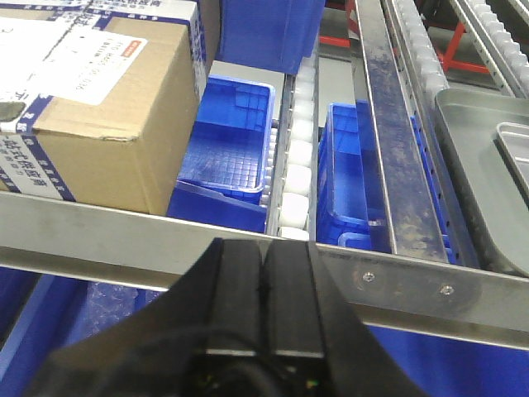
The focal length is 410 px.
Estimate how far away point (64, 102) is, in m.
0.251
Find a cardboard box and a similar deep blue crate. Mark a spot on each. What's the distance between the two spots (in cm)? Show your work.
Cardboard box: pixel (114, 152), depth ≈ 24.2 cm
Similar deep blue crate: pixel (269, 35), depth ≈ 46.9 cm
Offset across the image ≈ 17.9 cm
Depth offset = 46.9 - 24.2 = 22.7 cm
Straight-line distance = √(offset across the image² + depth offset²) = √(17.9² + 22.7²) = 28.9 cm
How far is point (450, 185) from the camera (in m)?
0.374
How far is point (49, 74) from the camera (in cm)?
26.7
